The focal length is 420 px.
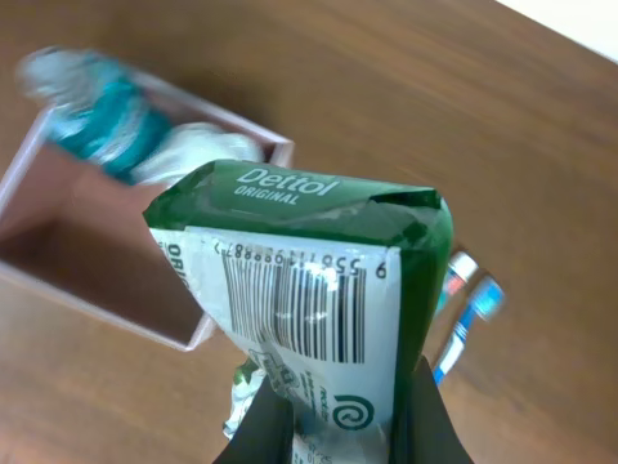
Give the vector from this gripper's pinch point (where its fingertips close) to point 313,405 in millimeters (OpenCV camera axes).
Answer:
(-2, -7, -29)

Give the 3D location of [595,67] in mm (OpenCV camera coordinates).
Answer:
(349, -200, 493)

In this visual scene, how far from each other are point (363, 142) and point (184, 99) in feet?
0.638

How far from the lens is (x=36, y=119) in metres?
0.439

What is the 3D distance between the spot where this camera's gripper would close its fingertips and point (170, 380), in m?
0.368

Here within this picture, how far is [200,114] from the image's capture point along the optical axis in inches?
14.78

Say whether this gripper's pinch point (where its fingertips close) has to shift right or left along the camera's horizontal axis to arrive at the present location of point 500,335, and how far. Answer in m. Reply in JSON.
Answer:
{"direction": "right", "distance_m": 0.204}

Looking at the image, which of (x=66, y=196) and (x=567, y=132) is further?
(x=567, y=132)

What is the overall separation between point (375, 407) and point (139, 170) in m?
0.391

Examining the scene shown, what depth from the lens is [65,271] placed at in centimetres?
42.2

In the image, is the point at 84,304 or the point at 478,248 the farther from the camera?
the point at 478,248

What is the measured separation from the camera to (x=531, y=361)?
44.3cm

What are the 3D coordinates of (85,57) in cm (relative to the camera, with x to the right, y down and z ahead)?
(-15.5, -12.1, 29.2)

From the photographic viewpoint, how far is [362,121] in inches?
18.25

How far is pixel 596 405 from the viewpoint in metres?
0.442

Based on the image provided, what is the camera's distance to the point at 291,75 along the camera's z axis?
1.526 ft

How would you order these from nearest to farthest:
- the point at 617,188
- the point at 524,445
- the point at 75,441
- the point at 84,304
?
the point at 84,304
the point at 75,441
the point at 524,445
the point at 617,188

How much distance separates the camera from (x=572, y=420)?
1.436 ft

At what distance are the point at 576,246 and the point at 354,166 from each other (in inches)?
10.55

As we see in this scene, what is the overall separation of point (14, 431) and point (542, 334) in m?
0.543

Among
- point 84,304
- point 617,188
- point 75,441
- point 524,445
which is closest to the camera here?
point 84,304

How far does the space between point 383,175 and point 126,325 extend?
0.290 meters

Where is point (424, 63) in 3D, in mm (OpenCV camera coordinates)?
(134, -194, 478)

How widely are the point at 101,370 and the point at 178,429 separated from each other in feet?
0.313

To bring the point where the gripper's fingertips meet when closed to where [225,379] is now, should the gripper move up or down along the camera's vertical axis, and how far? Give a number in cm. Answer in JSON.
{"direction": "down", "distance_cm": 11.3}

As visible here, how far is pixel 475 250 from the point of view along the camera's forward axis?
0.454 metres

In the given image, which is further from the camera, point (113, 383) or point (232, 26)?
point (232, 26)
